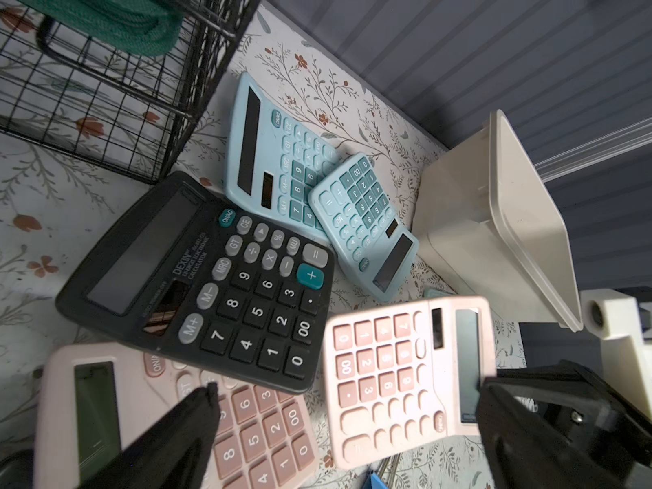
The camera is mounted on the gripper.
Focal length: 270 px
Which side of the light blue calculator at column 375, row 247 is the black calculator at column 202, row 284 on, left or right? -> Left.
From the camera's view, does the black calculator at column 202, row 284 add to the count of things on the gripper's right side? -> No.
If the light blue calculator at column 375, row 247 were put where the pink calculator at column 408, row 357 is and the pink calculator at column 408, row 357 where the light blue calculator at column 375, row 247 is, would the pink calculator at column 408, row 357 be moving away from the camera? -> Yes.
